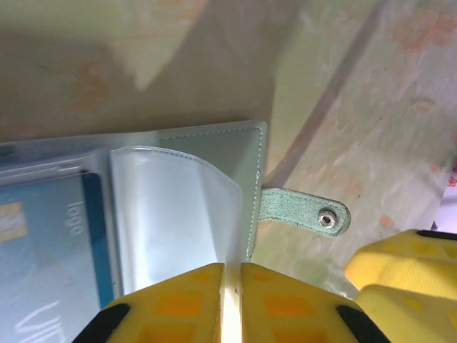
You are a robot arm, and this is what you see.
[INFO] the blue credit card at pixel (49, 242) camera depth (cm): 8.6
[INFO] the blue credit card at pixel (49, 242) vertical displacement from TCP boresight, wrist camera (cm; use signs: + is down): -1.1
